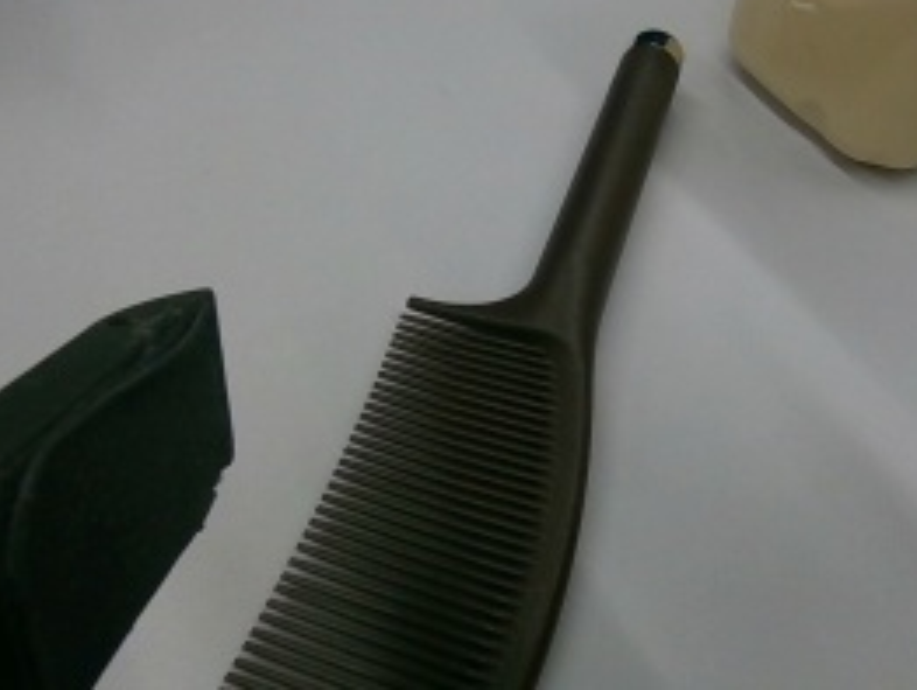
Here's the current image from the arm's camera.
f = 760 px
1. If a laser dot intended for the comb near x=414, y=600 fell on the long straight handle, would the dot be off to the left or right of where it should be?
right
2. Which side edge of the image does the comb fail to be nearer to than the long straight handle, left or right?
right
3. Suppose the photo is turned upside down. Does the comb end up nearer the top than the long straight handle?
yes
